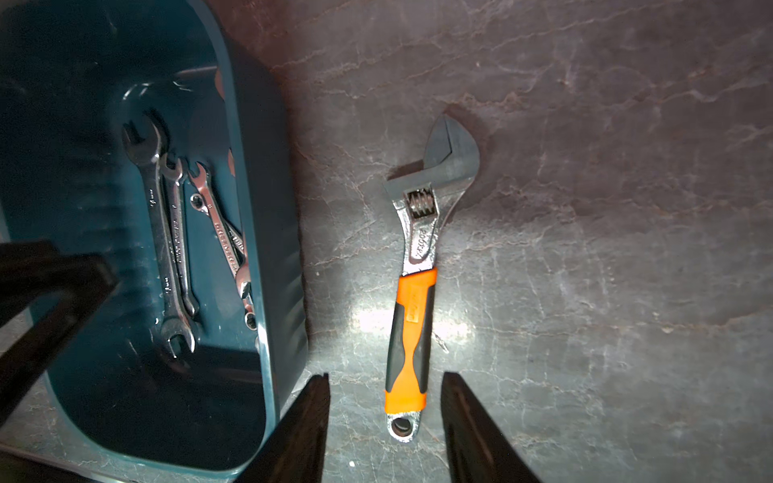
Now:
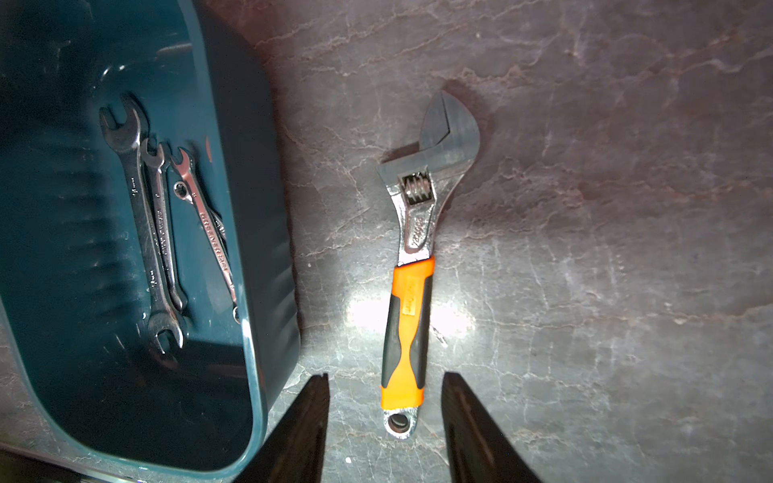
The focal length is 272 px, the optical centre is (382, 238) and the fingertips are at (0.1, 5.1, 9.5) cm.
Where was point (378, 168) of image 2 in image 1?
[385, 184]
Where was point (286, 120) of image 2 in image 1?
[299, 137]
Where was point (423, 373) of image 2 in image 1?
[426, 378]
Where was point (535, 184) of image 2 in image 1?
[531, 200]
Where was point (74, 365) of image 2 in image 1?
[90, 369]
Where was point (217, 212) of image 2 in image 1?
[231, 223]
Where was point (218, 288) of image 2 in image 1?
[230, 295]
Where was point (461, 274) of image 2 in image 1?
[462, 284]
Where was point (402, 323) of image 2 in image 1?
[405, 329]
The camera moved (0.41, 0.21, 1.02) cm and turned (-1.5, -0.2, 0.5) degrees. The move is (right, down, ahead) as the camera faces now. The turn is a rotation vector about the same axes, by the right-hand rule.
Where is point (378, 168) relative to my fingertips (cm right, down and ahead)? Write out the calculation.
Same point in image 1: (385, 184)
Lens distortion: small
Corrected for the turn = (385, 184) rotated by (1.5, 0.2, -0.5) degrees = (385, 177)
Disparity in y = 177 - 168 = 9 px, too small to triangulate
Estimated depth ≈ 15.0 cm
Right of the camera ≈ -0.2 cm
Down from the camera ≈ -3.6 cm
Offset = (right, down, depth) - fingertips = (-0.2, -3.6, 15.0) - (0.1, 5.1, 9.5) = (-0.3, -8.7, 5.5) cm
Between the fingers? no
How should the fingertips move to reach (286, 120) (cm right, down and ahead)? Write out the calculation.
Same point in image 1: (299, 137)
Lens distortion: small
Corrected for the turn = (299, 137) rotated by (1.5, 0.2, -0.5) degrees = (298, 130)
Disparity in x = 298 - 286 = 12 px
Pixels from centre = 298 - 382 = -84 px
Depth = (focal length · move right - pixels from centre · move ahead) / disparity = (272 · 0.41 - (-84) · 1.02) / 12 = (111.52 - (-85.68)) / 12 = 197.2 / 12 = 16.4 cm
Right of the camera ≈ -5.8 cm
Down from the camera ≈ -6.7 cm
Offset = (right, down, depth) - fingertips = (-5.8, -6.7, 16.4) - (0.1, 5.1, 9.5) = (-5.9, -11.8, 6.9) cm
Between the fingers? no
